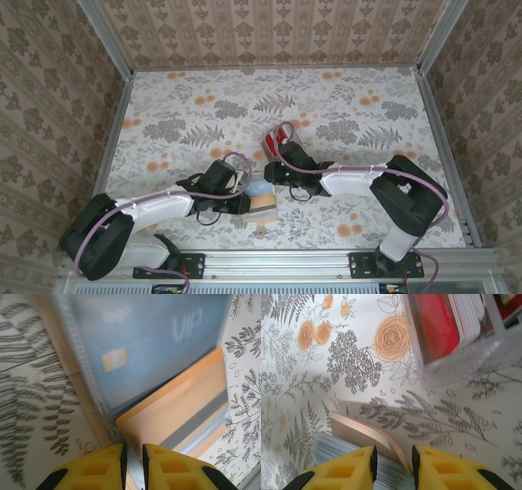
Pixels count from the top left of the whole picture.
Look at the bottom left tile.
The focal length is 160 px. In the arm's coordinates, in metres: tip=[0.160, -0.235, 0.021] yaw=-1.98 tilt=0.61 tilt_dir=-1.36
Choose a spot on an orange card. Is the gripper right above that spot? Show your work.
Orange card: at (171, 412)
Where the gripper would land: (132, 448)
Gap right in the image ≈ 0.028 m
Gap up in the image ≈ 0.019 m
Image right, in the arm's axes = (cos(yaw), sin(yaw)) = (cos(-1.98), sin(-1.98)) = (-0.398, -0.917)
Image up, in the arm's axes = (-sin(yaw), cos(yaw)) = (0.917, -0.398)
Move = gap right × image right + gap up × image up = 0.028 × (-0.398, -0.917) + 0.019 × (0.917, -0.398) = (0.006, -0.033) m
Target = tip + move = (0.160, -0.235) + (0.006, -0.033) = (0.166, -0.268) m
Length of the move = √(0.006² + (-0.033)²) = 0.034 m
Lined up (within 0.02 m)? 0.034 ≥ 0.02, so no
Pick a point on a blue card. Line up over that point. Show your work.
Blue card: at (147, 343)
Where the gripper would land: (132, 448)
Gap right in the image ≈ 0.011 m
Gap up in the image ≈ 0.063 m
Image right, in the arm's axes = (cos(yaw), sin(yaw)) = (cos(-1.98), sin(-1.98)) = (-0.398, -0.917)
Image up, in the arm's axes = (-sin(yaw), cos(yaw)) = (0.917, -0.398)
Move = gap right × image right + gap up × image up = 0.011 × (-0.398, -0.917) + 0.063 × (0.917, -0.398) = (0.053, -0.035) m
Target = tip + move = (0.160, -0.235) + (0.053, -0.035) = (0.213, -0.270) m
Length of the move = √(0.053² + (-0.035)²) = 0.064 m
Lined up to begin with (within 0.02 m)? 0.064 ≥ 0.02, so no
